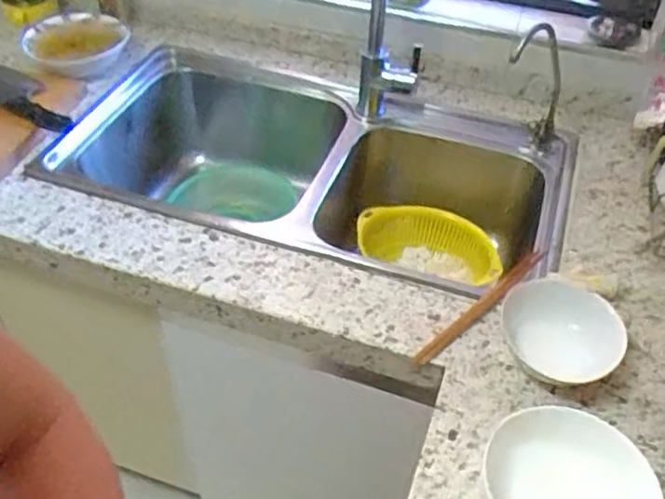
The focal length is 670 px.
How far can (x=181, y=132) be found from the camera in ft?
4.010

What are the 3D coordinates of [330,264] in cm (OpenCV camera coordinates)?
(-0.3, 1.9, 85.3)

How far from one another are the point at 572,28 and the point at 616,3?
0.090m

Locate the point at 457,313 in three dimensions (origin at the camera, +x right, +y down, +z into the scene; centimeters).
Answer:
(14.9, 7.6, 80.1)

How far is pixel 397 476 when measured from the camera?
3.956ft

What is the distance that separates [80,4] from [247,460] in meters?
0.903

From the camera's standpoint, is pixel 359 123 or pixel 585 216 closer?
pixel 585 216

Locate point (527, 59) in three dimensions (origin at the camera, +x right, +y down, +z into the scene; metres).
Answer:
(0.310, -0.302, 1.070)

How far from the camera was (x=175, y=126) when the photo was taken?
1219 millimetres

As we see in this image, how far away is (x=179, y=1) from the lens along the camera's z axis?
47.60 inches

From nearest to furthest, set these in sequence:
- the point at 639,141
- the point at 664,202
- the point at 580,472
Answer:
the point at 580,472, the point at 664,202, the point at 639,141

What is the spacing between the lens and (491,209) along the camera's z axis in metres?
1.097

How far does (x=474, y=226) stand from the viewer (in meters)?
1.092

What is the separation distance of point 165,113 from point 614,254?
2.594 ft

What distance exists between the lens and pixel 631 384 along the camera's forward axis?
29.17 inches

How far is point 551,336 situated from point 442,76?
58.6 centimetres

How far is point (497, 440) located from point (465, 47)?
2.229ft

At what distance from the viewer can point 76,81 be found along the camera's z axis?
109.0 cm

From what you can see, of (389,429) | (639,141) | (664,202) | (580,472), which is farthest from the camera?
(389,429)

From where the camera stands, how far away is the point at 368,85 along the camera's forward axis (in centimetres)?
104.7

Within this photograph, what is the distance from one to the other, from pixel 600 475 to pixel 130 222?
2.076ft

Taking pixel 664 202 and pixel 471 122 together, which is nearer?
pixel 664 202

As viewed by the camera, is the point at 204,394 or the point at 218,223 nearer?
the point at 218,223
